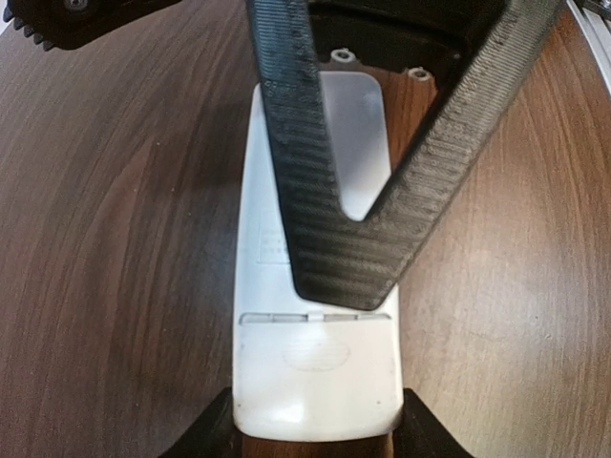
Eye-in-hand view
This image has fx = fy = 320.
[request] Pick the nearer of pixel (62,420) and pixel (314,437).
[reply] Pixel (314,437).
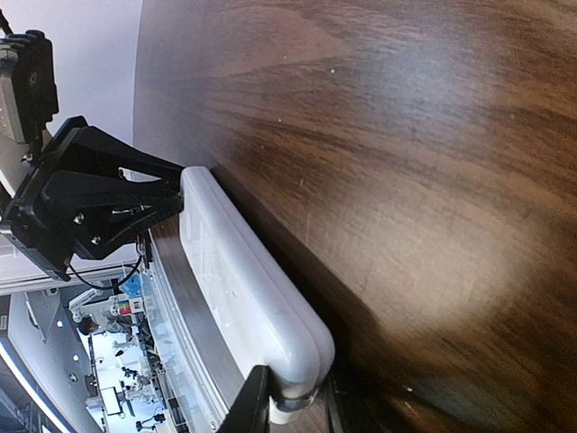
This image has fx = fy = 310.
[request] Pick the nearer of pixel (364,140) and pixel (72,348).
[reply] Pixel (364,140).
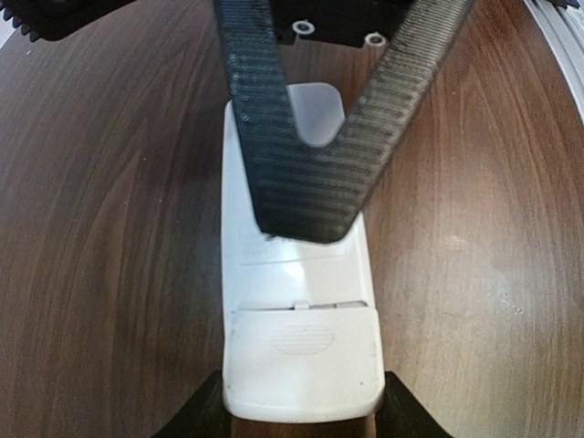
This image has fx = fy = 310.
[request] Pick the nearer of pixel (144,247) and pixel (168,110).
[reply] Pixel (144,247).
